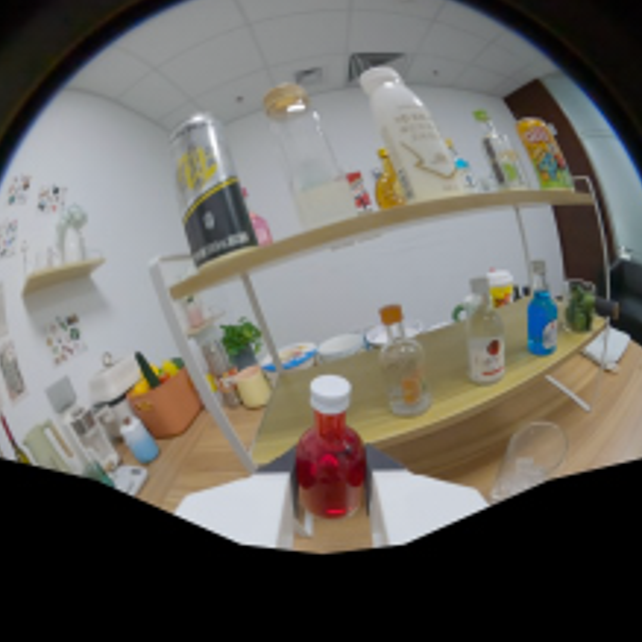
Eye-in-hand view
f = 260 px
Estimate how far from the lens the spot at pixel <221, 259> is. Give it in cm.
16.9 cm

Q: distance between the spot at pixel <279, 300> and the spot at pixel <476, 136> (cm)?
249.2 cm

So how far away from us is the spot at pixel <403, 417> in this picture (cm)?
20.8 cm

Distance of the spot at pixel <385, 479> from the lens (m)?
0.083 m

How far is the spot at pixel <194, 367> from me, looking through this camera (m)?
0.176 m

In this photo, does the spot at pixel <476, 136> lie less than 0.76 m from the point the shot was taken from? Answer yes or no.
no

